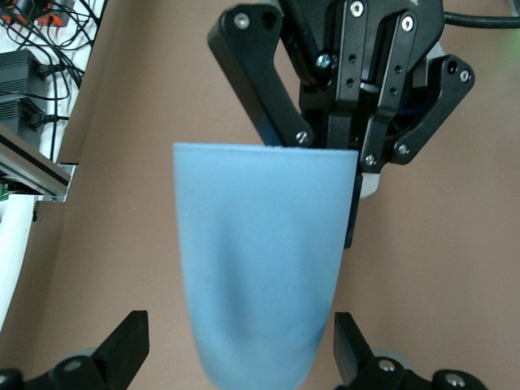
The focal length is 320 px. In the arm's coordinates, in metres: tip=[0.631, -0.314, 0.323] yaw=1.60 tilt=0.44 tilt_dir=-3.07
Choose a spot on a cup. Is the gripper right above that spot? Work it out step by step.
Cup: pixel (260, 268)
Going straight down, the gripper lands at: (242, 317)
Error right in the picture ≈ 0.012 m
Error up in the picture ≈ 0.020 m
Picture right, in the arm's axes = (cos(yaw), sin(yaw)) = (cos(1.60), sin(1.60)) = (-0.029, 1.000)
Picture up, in the arm's axes = (-sin(yaw), cos(yaw)) = (-1.000, -0.029)
Move = error right × picture right + error up × picture up = 0.012 × (-0.029, 1.000) + 0.020 × (-1.000, -0.029) = (-0.020, 0.011) m
Target = tip + move = (0.631, -0.314) + (-0.020, 0.011) = (0.611, -0.303) m
Distance to move = √((-0.020)² + 0.011²) = 0.023 m
Lined up (within 0.02 m)? 0.023 ≥ 0.02, so no
